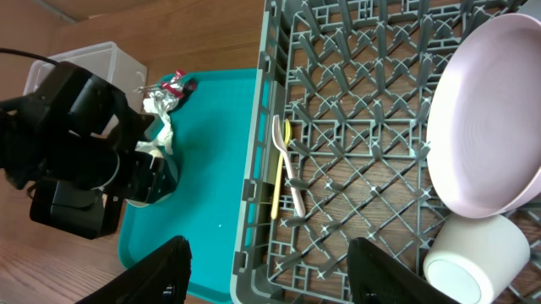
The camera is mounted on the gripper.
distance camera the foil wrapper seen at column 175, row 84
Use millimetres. approx. 538 mm
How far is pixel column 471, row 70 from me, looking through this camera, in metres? approx. 0.303 m
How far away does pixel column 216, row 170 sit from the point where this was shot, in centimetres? approx. 51.2 cm
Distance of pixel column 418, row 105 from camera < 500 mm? yes
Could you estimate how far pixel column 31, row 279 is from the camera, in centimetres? approx. 67.5 cm
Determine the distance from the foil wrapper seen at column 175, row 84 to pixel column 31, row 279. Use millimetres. approx. 619 mm
